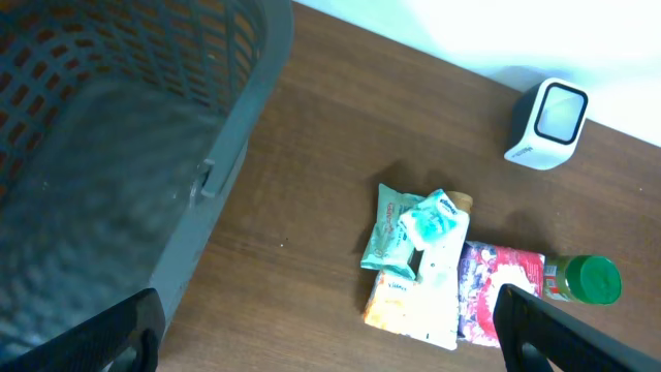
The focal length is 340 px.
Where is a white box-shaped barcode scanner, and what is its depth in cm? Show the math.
Position in the image: (549, 107)
Edges: (533, 168), (559, 80)
Size in pixels = sqrt((559 - 533)^2 + (168 - 80)^2) = 92 px
Real size ≈ 14.3 cm
Depth = focal length * real size / size in pixels = 340 * 14.3 / 92 = 52.8 cm
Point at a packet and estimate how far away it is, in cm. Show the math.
Position in the image: (388, 251)
Edges: (387, 271), (405, 194)
Size in pixels = sqrt((405 - 387)^2 + (271 - 194)^2) = 79 px
Real size ≈ 11.6 cm
Depth = focal length * real size / size in pixels = 340 * 11.6 / 79 = 49.9 cm
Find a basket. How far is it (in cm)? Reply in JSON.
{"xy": [138, 78], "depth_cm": 44.1}
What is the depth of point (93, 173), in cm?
42.1
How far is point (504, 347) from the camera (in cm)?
9.0
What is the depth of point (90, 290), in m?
0.392
